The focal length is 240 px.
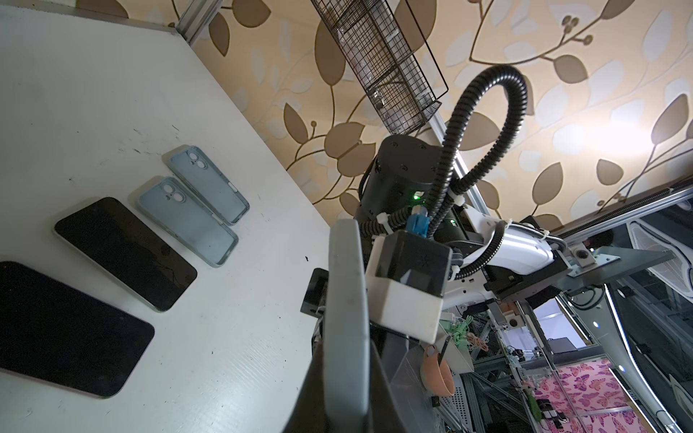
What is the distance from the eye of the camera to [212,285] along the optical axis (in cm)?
37.8

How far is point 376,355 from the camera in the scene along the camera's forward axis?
0.077 metres

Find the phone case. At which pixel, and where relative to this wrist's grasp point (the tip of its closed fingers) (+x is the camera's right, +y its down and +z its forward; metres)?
(345,300), offset (0.001, -0.029, -0.026)

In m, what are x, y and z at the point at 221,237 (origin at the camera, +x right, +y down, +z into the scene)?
(-0.221, 0.035, 0.426)

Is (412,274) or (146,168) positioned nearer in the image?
(412,274)

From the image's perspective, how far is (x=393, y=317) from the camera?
113 mm

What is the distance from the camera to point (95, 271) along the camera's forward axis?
27.5cm

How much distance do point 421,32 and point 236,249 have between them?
23.61 inches

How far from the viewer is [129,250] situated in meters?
0.303

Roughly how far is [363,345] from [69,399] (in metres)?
0.332

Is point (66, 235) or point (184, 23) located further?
point (184, 23)

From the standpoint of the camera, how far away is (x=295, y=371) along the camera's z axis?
1.414ft

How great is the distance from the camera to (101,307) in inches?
10.25

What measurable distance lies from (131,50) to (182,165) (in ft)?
0.776

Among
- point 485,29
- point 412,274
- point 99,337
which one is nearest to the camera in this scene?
point 412,274

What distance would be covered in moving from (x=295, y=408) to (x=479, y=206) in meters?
0.755

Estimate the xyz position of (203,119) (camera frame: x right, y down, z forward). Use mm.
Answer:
(-308, -196, 522)

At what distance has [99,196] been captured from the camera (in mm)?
309
